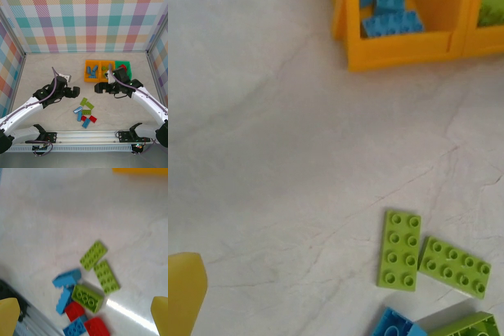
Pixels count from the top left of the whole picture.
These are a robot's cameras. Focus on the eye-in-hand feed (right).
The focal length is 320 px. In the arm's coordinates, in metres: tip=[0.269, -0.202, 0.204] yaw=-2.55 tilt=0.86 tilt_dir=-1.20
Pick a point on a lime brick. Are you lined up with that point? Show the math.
Lime brick: pixel (497, 4)
Where the gripper would land if lowered straight down: (307, 274)
Offset right in the picture ≈ 0.188 m
Offset up in the picture ≈ 0.281 m
Picture right, in the arm's axes = (cos(yaw), sin(yaw)) = (cos(-2.55), sin(-2.55)) = (-0.830, -0.558)
Picture up, in the arm's axes = (-sin(yaw), cos(yaw)) = (0.558, -0.830)
Move = offset right · picture right + offset up · picture up = 0.188 · (-0.830, -0.558) + 0.281 · (0.558, -0.830) = (0.001, -0.338) m
Goal = tip + move = (0.269, -0.202) + (0.001, -0.338) = (0.270, -0.540) m
Distance to move = √(0.001² + (-0.338)²) = 0.338 m
Lined up (within 0.02 m)? 0.338 ≥ 0.02, so no
